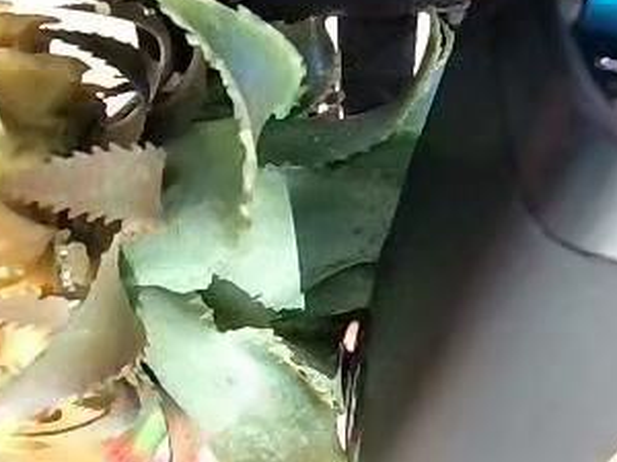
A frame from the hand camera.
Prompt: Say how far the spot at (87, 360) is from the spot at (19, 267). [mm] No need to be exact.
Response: 18 millimeters

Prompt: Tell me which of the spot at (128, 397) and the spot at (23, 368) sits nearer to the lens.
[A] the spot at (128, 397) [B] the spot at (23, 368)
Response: B

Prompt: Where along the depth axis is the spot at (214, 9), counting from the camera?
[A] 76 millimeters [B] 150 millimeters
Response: A

